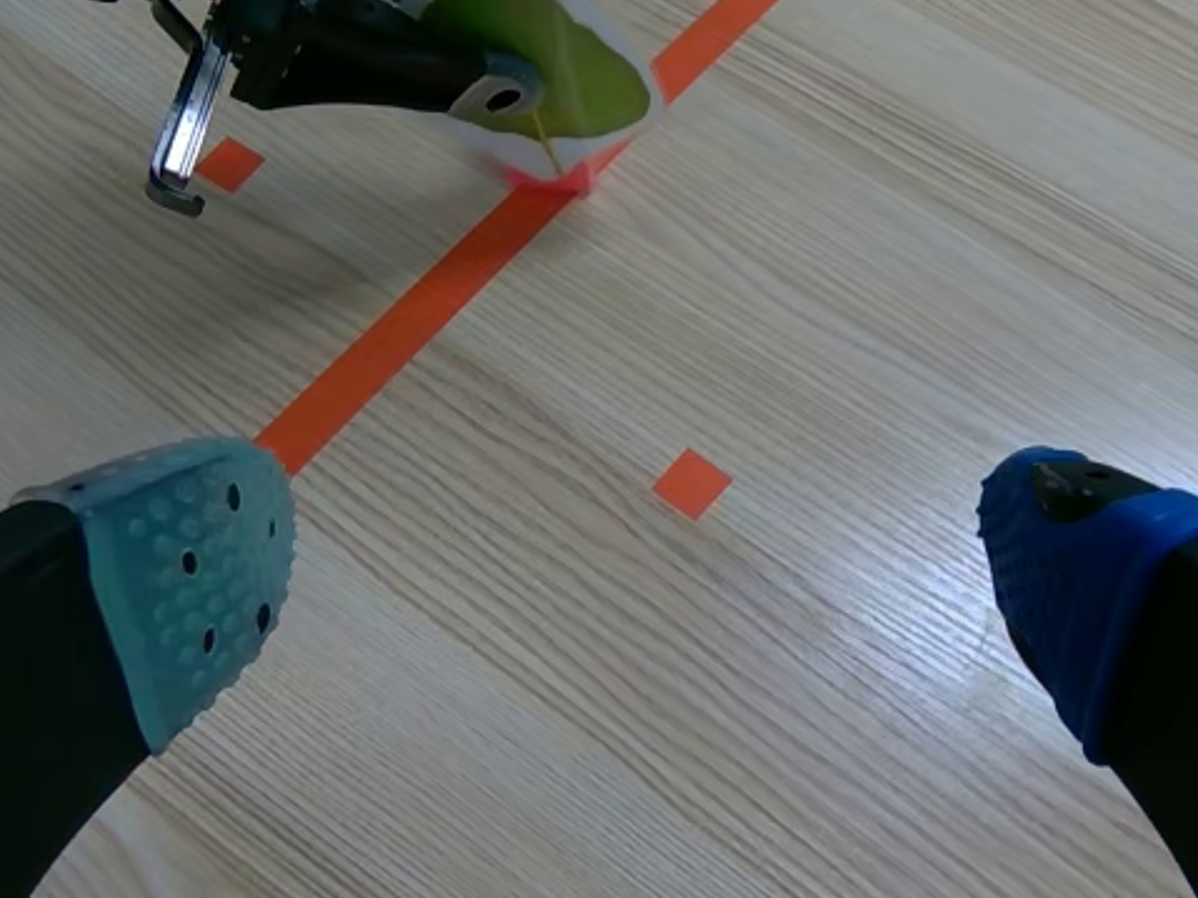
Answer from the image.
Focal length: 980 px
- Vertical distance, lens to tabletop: 30.5 centimetres.
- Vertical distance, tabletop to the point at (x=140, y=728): 20.2 centimetres.
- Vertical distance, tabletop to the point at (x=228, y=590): 19.8 centimetres.
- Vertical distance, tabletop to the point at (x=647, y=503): 0.0 centimetres.
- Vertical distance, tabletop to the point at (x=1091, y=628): 21.1 centimetres.
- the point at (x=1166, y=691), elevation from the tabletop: 21.7 centimetres.
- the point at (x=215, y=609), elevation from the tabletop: 19.9 centimetres.
